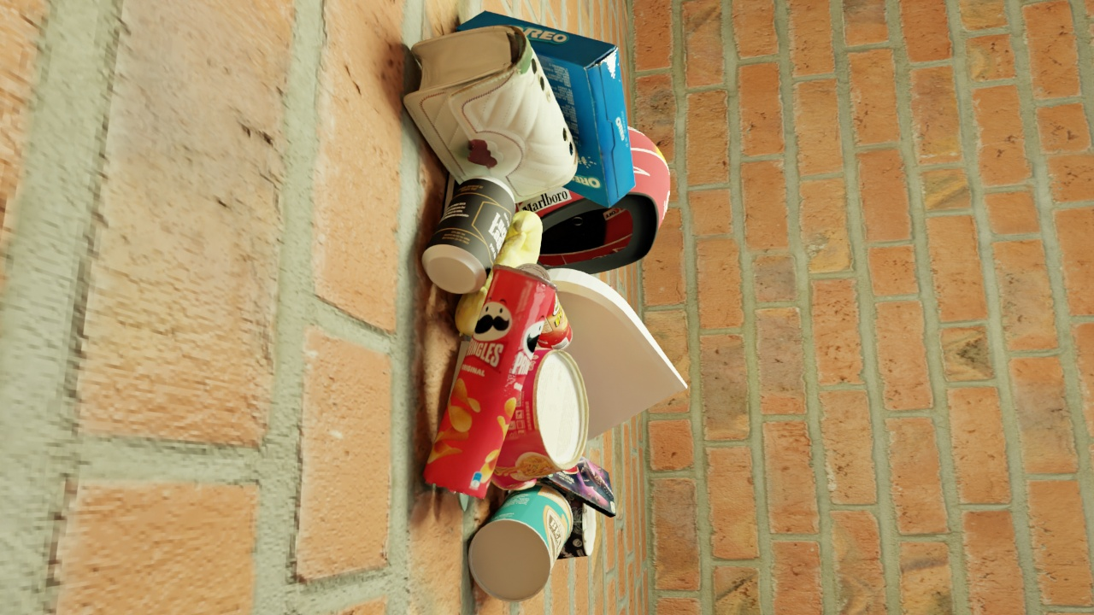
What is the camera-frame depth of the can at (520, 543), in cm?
98.2
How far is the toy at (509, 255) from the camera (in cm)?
93.9
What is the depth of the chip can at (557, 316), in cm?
96.8
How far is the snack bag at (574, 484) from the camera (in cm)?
107.3
